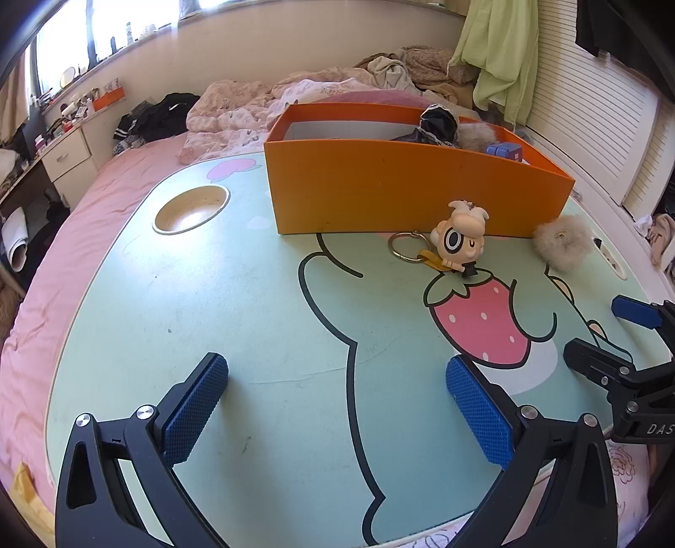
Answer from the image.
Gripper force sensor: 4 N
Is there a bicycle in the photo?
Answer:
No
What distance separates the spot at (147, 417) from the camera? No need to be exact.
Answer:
6 centimetres.
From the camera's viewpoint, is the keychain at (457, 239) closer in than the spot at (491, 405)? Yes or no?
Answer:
No.
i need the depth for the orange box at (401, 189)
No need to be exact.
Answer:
15 centimetres.
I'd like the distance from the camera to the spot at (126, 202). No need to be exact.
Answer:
54 centimetres.
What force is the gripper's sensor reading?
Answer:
4 N
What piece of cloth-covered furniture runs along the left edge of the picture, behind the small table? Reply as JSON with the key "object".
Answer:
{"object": "bed"}
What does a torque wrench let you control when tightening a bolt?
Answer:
It lets you control how much turning force is applied to the bolt.
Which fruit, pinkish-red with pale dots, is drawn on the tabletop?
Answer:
A strawberry
